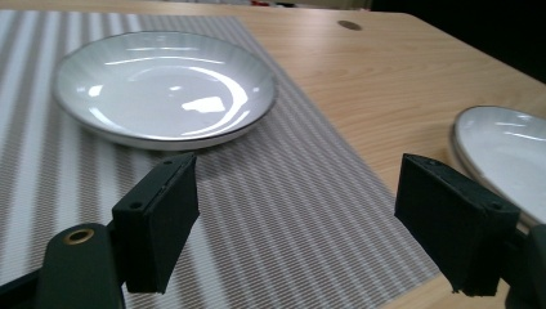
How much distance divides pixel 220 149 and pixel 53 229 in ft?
0.389

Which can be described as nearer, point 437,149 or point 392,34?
point 437,149

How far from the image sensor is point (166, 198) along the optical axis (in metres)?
0.074

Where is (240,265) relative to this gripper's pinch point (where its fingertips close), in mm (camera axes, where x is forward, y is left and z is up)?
(50, 29, -58)

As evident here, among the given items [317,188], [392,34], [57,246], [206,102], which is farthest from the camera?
[392,34]

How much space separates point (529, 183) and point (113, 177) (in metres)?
0.346

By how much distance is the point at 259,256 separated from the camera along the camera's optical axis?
170 millimetres

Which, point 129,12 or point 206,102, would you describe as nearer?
point 206,102

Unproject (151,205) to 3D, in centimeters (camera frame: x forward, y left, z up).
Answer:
(6.8, 3.0, -1.2)

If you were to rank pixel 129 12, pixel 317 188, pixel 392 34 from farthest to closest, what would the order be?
pixel 392 34 → pixel 129 12 → pixel 317 188

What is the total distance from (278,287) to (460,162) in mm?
189

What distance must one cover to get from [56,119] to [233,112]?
14.3 centimetres

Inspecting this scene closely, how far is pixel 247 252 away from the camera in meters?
0.170

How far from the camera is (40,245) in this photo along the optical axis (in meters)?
0.152

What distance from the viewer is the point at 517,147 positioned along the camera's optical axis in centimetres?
27.4

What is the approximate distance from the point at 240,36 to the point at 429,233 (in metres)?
0.384

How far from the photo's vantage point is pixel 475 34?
43.27 inches

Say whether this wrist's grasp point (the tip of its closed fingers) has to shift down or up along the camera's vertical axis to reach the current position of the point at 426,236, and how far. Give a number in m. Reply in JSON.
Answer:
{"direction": "down", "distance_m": 0.017}

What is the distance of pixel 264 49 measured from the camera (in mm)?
385

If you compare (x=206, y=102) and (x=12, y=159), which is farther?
(x=206, y=102)

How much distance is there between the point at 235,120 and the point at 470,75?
0.428 metres

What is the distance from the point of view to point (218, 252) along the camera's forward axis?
6.57 inches

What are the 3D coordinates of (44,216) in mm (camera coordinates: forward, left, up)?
(163, 135, -37)

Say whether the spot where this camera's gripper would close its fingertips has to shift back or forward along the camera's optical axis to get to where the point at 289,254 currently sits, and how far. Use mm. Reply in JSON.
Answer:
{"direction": "forward", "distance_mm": 61}

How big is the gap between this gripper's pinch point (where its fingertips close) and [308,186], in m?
0.108

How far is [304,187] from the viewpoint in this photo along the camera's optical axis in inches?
8.52

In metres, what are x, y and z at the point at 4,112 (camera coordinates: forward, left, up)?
(0.216, 0.209, 0.033)
